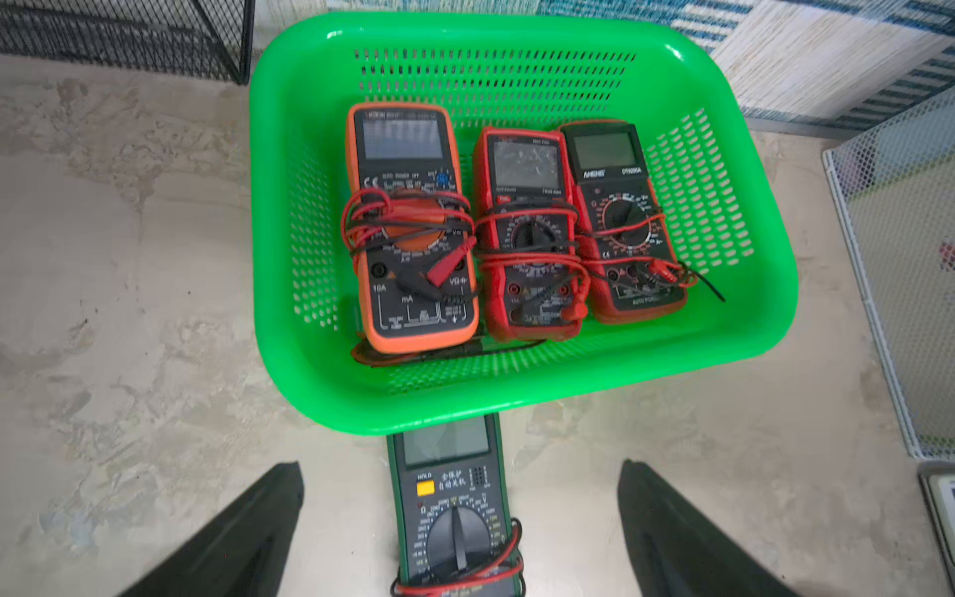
offset from gripper axis to the orange multimeter at (406, 218) = 0.038 meters to the left; 0.029 meters up
the bright green basket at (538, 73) left-right relation to gripper = right
the green multimeter at (445, 461) offset from gripper (L/R) = 0.014 meters to the left
the bright green basket above/below tool axis (wrist cam) = 0.114 meters up
